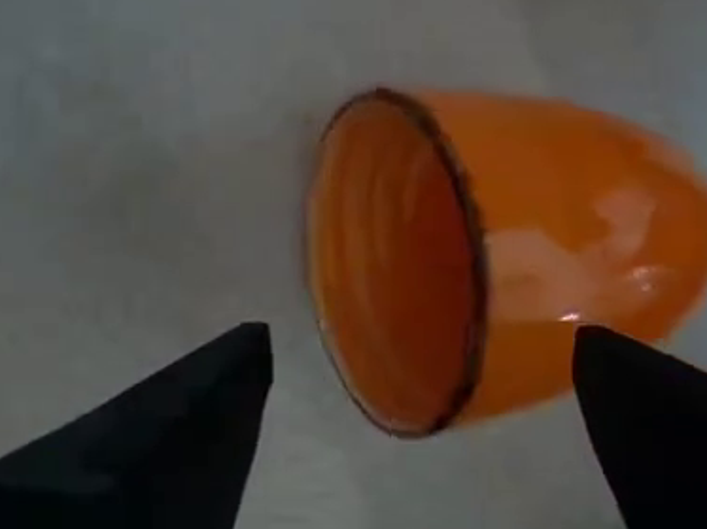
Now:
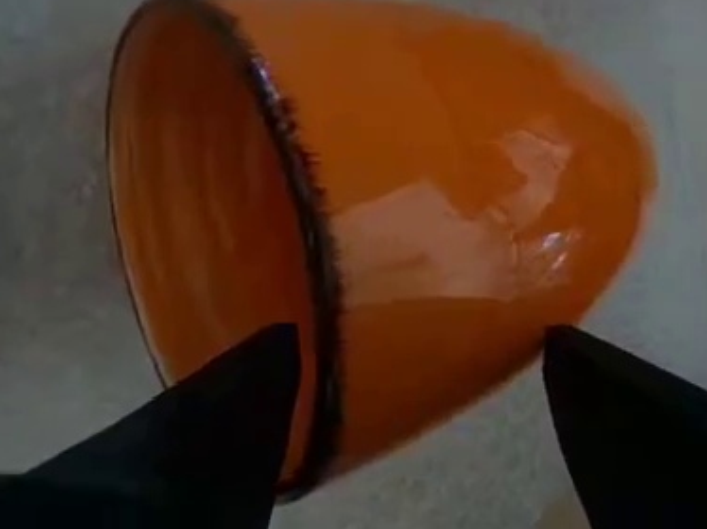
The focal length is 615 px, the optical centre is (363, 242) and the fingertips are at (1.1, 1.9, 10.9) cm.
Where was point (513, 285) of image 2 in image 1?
[607, 311]
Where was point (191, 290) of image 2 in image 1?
[358, 301]
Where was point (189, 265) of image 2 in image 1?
[358, 283]
